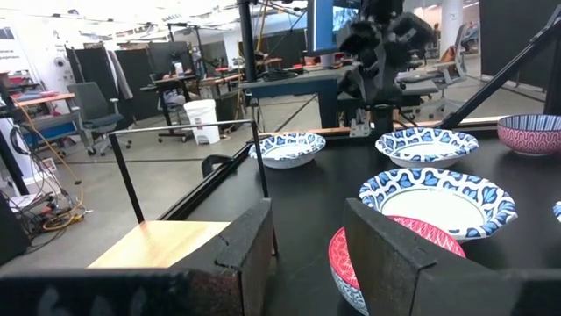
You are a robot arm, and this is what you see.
- How much reach is still needed along the approach axis to get level with the white blue-rimmed bowl near (452, 200)? Report lengths in centimetres.
- The white blue-rimmed bowl near (452, 200) lies ahead of the gripper tips, along the gripper axis, by 27.7 cm.
- gripper cam: up or down to line up with the black frame rail near (138, 216)?
- To point straight at the black frame rail near (138, 216), the robot's hand shifts in its camera picture down.
- What's the distance to the black frame rail near (138, 216) from the camera position? Report lengths in centimetres.
- The camera's distance to the black frame rail near (138, 216) comes out to 41.5 cm.
- How much lateral travel brings the tool tip in line with the black frame rail near (138, 216)? Report lengths in centimetres.
- The off-center distance of the black frame rail near (138, 216) from the gripper centerline is 22.3 cm left.
- The gripper must shift which way to line up with the white blue-rimmed bowl near (452, 200), left or right?
- The side of the gripper that the white blue-rimmed bowl near (452, 200) is on is the right.
